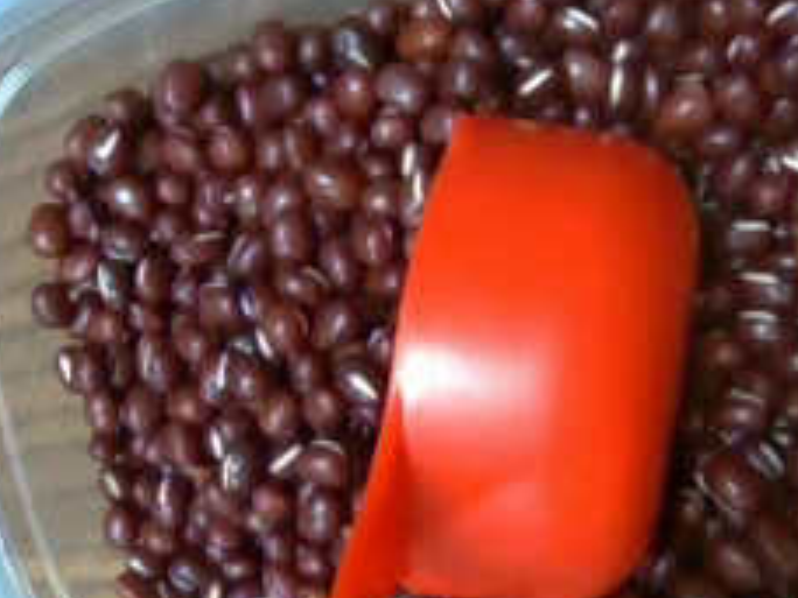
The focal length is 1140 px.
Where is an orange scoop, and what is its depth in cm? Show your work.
Position in the image: (512, 498)
Opposite edges: (387, 409), (663, 473)
Apparent size = √((663 - 387)² + (473 - 409)²) = 283 px
True size ≈ 3.4 cm
Distance = focal length × true size / apparent size = 1140 × 3.4 / 283 = 13.7 cm
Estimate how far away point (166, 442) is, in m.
0.165
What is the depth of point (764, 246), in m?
0.142
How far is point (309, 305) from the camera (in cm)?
15.4
